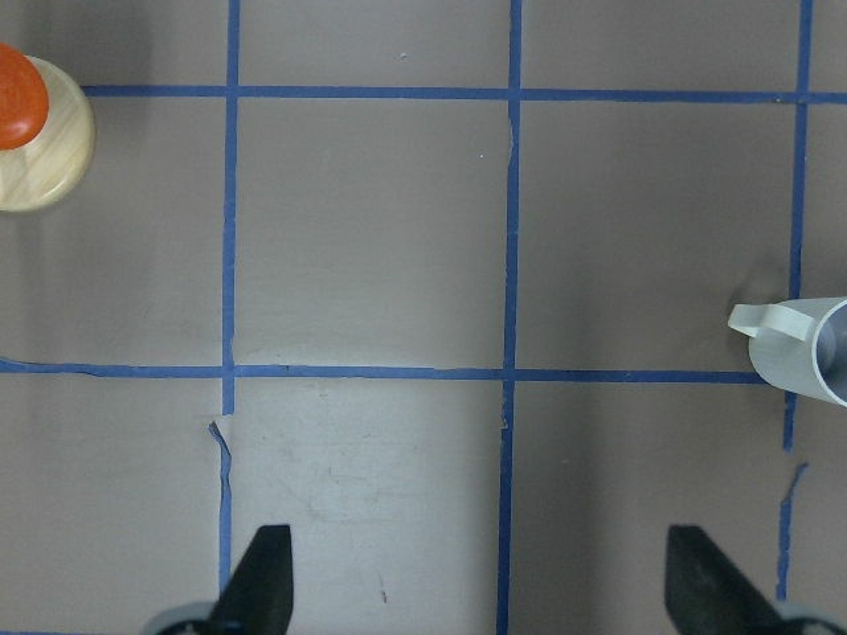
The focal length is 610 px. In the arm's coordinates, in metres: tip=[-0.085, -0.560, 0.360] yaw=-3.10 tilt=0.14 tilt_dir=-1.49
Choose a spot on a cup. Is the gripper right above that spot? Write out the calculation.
Cup: at (798, 336)
Going straight down, the gripper lands at: (448, 398)
Offset right in the image ≈ 0.247 m
Offset up in the image ≈ 0.048 m
Image right, in the arm's axes = (cos(yaw), sin(yaw)) = (cos(-3.10), sin(-3.10)) = (-0.999, -0.042)
Image up, in the arm's axes = (-sin(yaw), cos(yaw)) = (0.042, -0.999)
Move = offset right * image right + offset up * image up = 0.247 * (-0.999, -0.042) + 0.048 * (0.042, -0.999) = (-0.245, -0.058) m
New position = tip + move = (-0.085, -0.560) + (-0.245, -0.058) = (-0.330, -0.618) m
Distance to move = sqrt((-0.245)^2 + (-0.058)^2) = 0.252 m
Lined up (within 0.02 m)? 0.252 >= 0.02, so no
